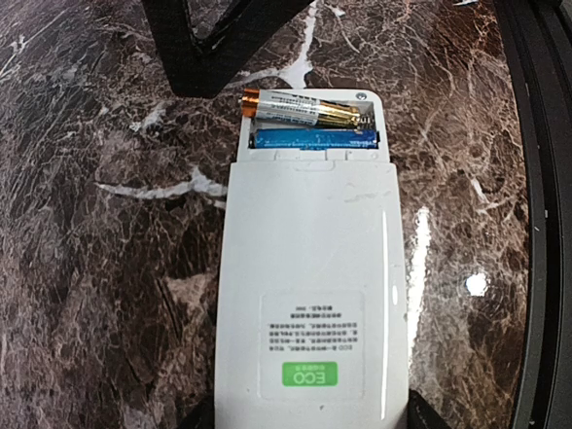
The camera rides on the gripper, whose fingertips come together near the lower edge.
Q1. How far are the fingers' ends from the blue battery at pixel (312, 140)?
A1. 88 millimeters

